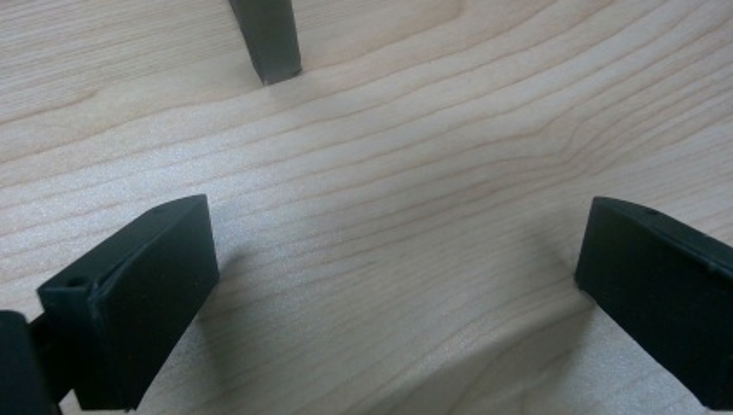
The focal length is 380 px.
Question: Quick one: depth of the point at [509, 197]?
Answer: 12.0 centimetres

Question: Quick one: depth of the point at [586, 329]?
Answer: 10.3 centimetres

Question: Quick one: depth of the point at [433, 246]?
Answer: 11.3 centimetres

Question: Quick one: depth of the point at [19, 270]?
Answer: 10.9 centimetres

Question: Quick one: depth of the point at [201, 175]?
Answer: 12.2 centimetres

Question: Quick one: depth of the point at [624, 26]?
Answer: 15.3 centimetres

